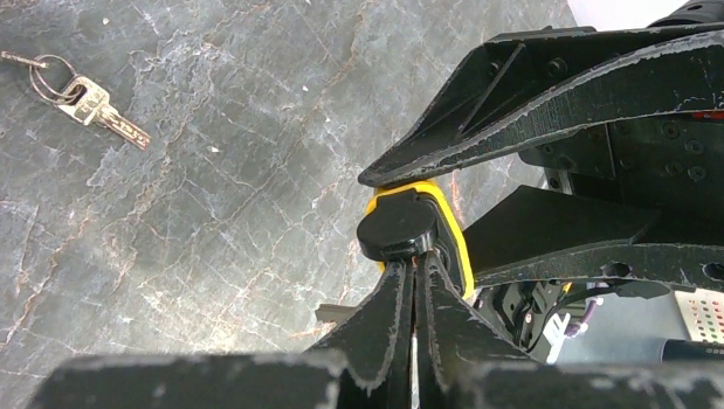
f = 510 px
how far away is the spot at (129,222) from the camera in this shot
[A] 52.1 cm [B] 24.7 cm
B

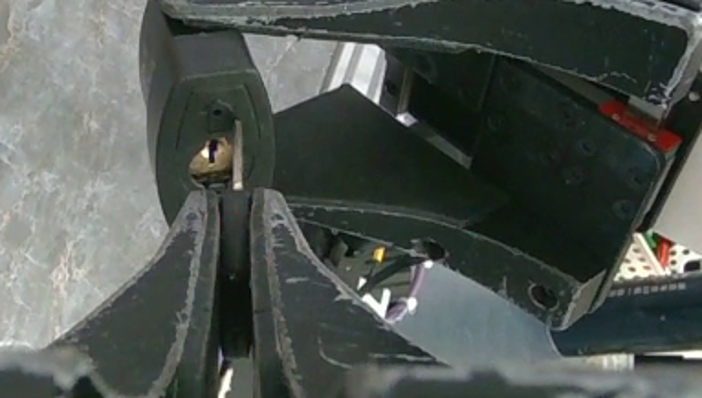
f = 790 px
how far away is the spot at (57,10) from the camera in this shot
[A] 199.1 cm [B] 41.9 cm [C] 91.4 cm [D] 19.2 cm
B

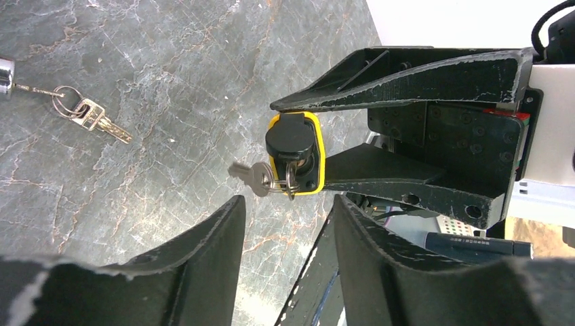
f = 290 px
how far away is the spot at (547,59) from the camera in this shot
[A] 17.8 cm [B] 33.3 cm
A

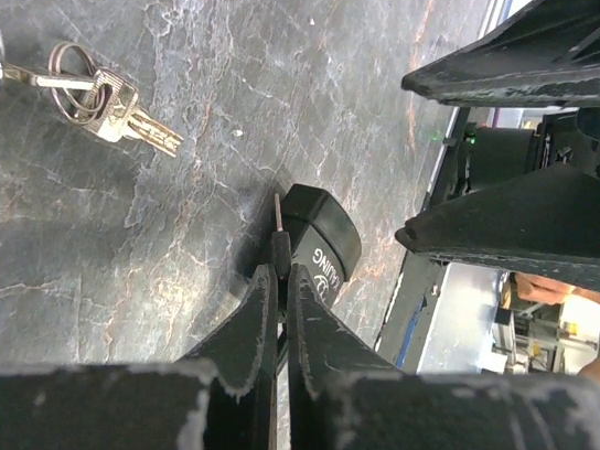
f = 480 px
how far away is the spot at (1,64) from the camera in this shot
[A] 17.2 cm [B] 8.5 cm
B

